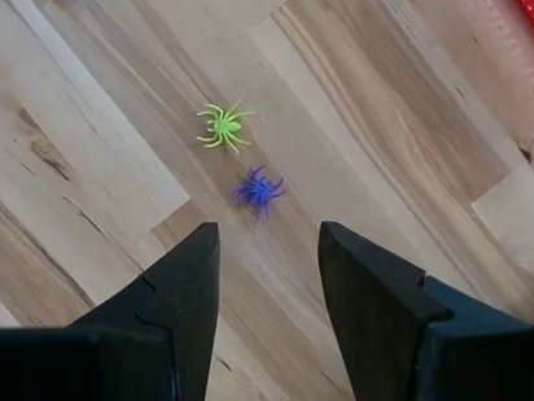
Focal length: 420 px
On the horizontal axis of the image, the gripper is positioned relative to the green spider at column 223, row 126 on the right.
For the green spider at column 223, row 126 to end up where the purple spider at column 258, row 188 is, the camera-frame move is 21 millimetres right, 38 millimetres down and 2 millimetres forward.
